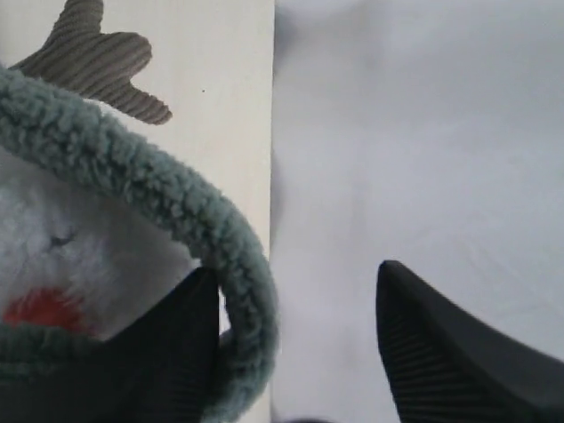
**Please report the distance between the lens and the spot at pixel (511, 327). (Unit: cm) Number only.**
44.1

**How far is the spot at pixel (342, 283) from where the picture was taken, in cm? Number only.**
53.4

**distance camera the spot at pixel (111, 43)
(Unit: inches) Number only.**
7.5

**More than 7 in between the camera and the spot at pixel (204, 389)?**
No.

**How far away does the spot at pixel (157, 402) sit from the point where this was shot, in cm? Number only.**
7.1

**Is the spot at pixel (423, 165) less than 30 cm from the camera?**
No.

